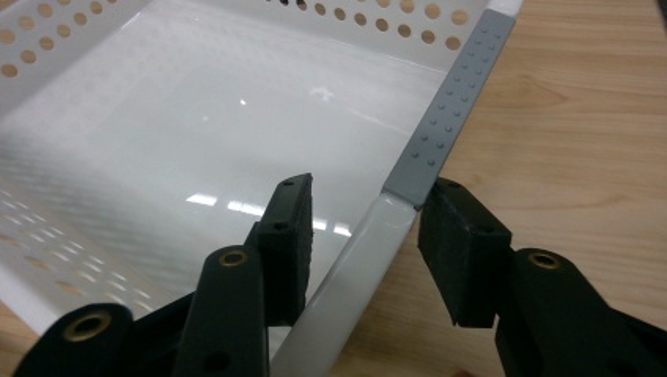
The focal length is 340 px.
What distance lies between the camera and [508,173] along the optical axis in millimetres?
175

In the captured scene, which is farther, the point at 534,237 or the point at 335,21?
the point at 335,21

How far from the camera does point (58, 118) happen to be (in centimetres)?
22.2

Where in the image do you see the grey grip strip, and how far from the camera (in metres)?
[452, 110], 0.095 metres

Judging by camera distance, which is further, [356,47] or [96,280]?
[356,47]

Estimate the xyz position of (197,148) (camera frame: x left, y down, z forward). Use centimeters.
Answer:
(7.9, -2.3, 19.9)

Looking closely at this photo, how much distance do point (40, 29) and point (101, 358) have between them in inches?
11.04

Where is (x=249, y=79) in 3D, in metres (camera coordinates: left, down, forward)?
(0.054, -0.070, 0.220)

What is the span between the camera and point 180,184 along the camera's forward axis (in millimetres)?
187

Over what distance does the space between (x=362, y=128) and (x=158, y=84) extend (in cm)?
14.3

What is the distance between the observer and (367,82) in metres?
0.207

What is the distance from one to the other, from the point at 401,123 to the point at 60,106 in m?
0.226

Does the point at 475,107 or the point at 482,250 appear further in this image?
the point at 475,107

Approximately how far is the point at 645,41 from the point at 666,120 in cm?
6.4

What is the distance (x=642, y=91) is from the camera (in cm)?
19.2

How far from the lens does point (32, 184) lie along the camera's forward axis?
0.650 ft

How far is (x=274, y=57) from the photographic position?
226 millimetres

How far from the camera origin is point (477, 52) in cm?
10.3
